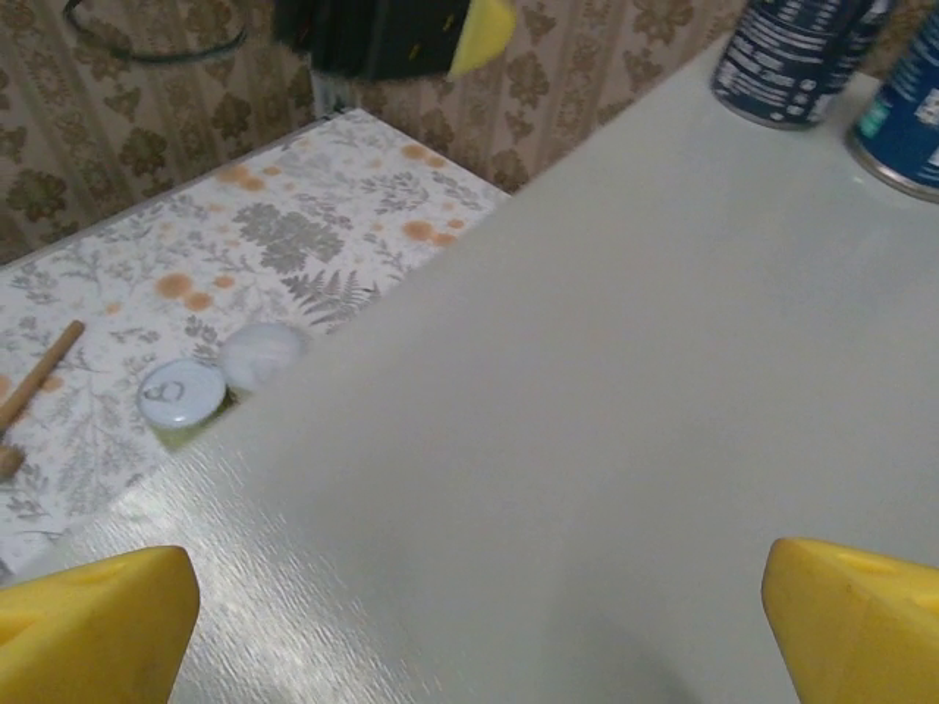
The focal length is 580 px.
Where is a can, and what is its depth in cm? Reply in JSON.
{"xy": [794, 52], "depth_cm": 30.1}
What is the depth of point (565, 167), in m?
0.286
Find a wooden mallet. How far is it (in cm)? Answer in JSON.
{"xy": [11, 455], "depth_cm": 50.3}
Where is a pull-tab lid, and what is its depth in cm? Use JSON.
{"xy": [184, 389], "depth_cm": 51.3}
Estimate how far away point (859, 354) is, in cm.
22.9
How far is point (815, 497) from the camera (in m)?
0.186
